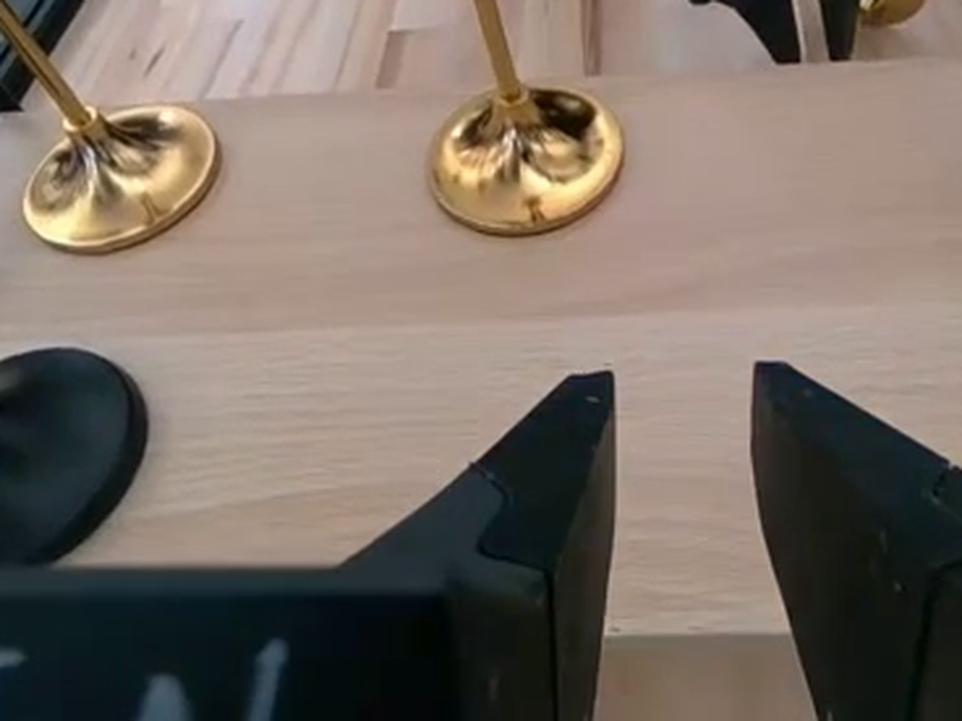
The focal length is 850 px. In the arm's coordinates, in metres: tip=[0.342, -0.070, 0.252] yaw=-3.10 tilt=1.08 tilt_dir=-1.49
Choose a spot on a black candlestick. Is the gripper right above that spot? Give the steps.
Black candlestick: at (16, 453)
Going straight down, the gripper lands at: (688, 681)
Error right in the image ≈ -0.173 m
Error up in the image ≈ 0.050 m
Image right, in the arm's axes = (cos(yaw), sin(yaw)) = (cos(-3.10), sin(-3.10)) = (-0.999, -0.042)
Image up, in the arm's axes = (-sin(yaw), cos(yaw)) = (0.042, -0.999)
Move = error right × image right + error up × image up = -0.173 × (-0.999, -0.042) + 0.050 × (0.042, -0.999) = (0.175, -0.043) m
Target = tip + move = (0.342, -0.070) + (0.175, -0.043) = (0.517, -0.113) m
Distance to move = √(0.175² + (-0.043)²) = 0.180 m
Lined up (within 0.02 m)? 0.180 ≥ 0.02, so no
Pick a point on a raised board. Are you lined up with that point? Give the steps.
Raised board: at (816, 304)
Going straight down, the gripper lands at: (688, 681)
Error right in the image ≈ 0.043 m
Error up in the image ≈ 0.097 m
Image right, in the arm's axes = (cos(yaw), sin(yaw)) = (cos(-3.10), sin(-3.10)) = (-0.999, -0.042)
Image up, in the arm's axes = (-sin(yaw), cos(yaw)) = (0.042, -0.999)
Move = error right × image right + error up × image up = 0.043 × (-0.999, -0.042) + 0.097 × (0.042, -0.999) = (-0.039, -0.099) m
Target = tip + move = (0.342, -0.070) + (-0.039, -0.099) = (0.303, -0.169) m
Distance to move = √((-0.039)² + (-0.099)²) = 0.106 m
Lined up (within 0.02 m)? 0.106 ≥ 0.02, so no
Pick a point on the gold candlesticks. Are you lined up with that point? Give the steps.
Gold candlesticks: at (521, 147)
Going straight down, the gripper lands at: (688, 681)
Error right in the image ≈ -0.046 m
Error up in the image ≈ 0.155 m
Image right, in the arm's axes = (cos(yaw), sin(yaw)) = (cos(-3.10), sin(-3.10)) = (-0.999, -0.042)
Image up, in the arm's axes = (-sin(yaw), cos(yaw)) = (0.042, -0.999)
Move = error right × image right + error up × image up = -0.046 × (-0.999, -0.042) + 0.155 × (0.042, -0.999) = (0.052, -0.153) m
Target = tip + move = (0.342, -0.070) + (0.052, -0.153) = (0.394, -0.223) m
Distance to move = √(0.052² + (-0.153)²) = 0.162 m
Lined up (within 0.02 m)? 0.162 ≥ 0.02, so no
